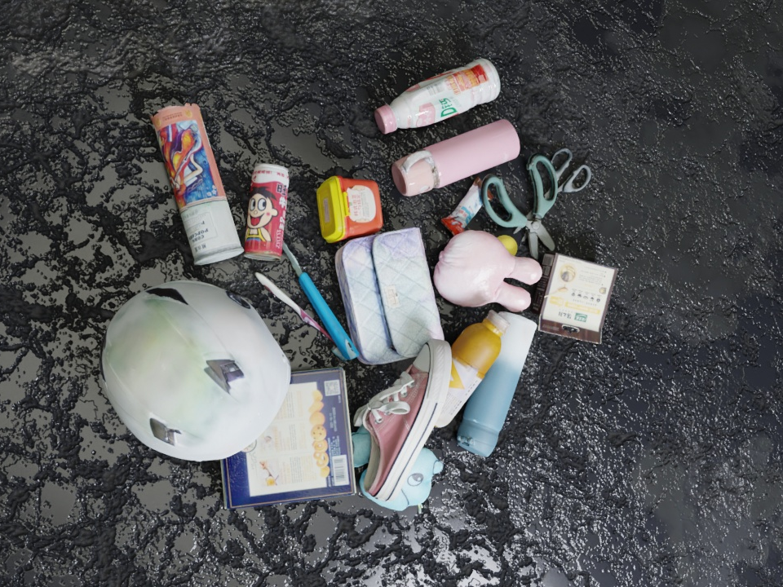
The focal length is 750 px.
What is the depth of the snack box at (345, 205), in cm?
110.0
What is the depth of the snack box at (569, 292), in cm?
119.5
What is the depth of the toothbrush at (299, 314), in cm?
110.1
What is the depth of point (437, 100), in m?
1.12
